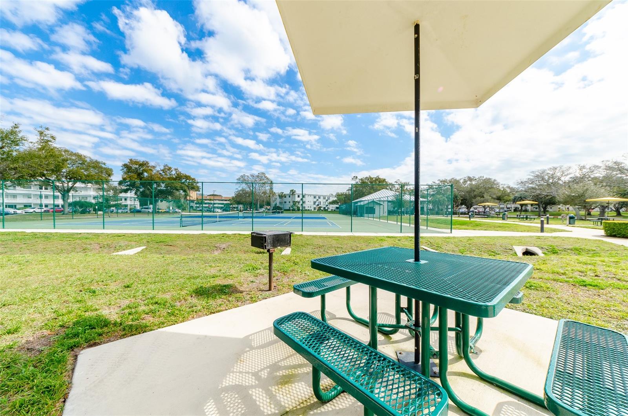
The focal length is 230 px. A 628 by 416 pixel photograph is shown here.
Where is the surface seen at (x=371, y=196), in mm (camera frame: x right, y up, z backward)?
(5985, 1225, -24266)

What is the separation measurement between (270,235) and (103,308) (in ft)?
7.19

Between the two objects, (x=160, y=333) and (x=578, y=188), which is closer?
(x=160, y=333)

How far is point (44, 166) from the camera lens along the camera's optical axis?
26.0m

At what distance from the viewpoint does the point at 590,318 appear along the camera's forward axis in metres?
2.58

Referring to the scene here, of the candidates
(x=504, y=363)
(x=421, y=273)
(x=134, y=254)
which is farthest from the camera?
(x=134, y=254)

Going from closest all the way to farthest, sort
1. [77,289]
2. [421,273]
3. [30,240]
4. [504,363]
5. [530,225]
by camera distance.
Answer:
[421,273], [504,363], [77,289], [30,240], [530,225]

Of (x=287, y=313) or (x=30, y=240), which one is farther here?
(x=30, y=240)

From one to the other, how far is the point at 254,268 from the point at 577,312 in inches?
187

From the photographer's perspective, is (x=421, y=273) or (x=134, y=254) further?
(x=134, y=254)

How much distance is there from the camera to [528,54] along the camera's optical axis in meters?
1.96

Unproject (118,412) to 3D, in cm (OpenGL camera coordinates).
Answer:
(-118, -124, -141)

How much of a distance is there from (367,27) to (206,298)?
351 centimetres

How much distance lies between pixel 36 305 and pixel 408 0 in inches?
196

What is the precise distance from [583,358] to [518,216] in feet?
127

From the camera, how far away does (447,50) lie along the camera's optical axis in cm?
201

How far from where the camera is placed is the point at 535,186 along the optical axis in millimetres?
40500

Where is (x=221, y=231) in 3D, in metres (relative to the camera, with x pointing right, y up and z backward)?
(-4.33, -1.10, -10.93)

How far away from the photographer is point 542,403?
1.43 meters

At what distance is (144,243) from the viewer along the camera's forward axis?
25.2ft

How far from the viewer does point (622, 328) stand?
2375 mm

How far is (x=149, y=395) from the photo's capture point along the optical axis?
1.55 metres

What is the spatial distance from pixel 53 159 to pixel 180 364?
127 feet
